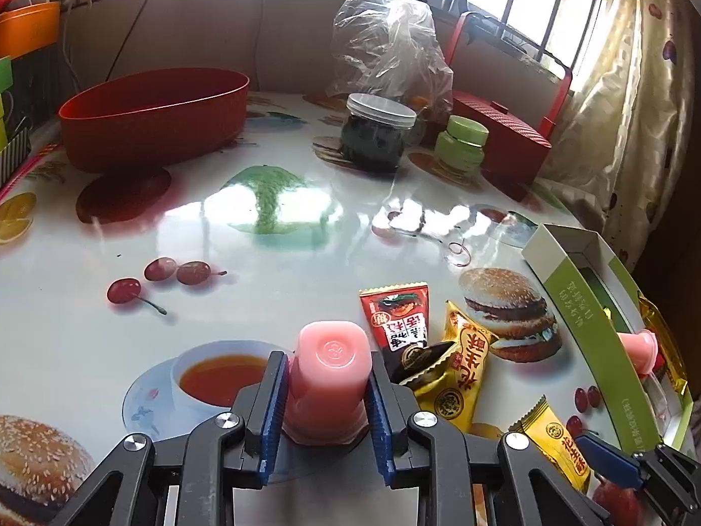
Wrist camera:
**10 millimetres of clearance, enough for the pink jelly cup located at column 330, row 366? (Y/N)**
N

**Depth-wise, the green box located at column 585, row 291 or the plastic bag located at column 387, row 52: which comes first?**
The green box

**How far does the green box located at column 585, row 291 sit from the red basket located at column 154, row 118?**
359 millimetres

**Which one is closer up, the red basket located at column 154, row 118 or the pink jelly cup located at column 330, row 366?**
The pink jelly cup

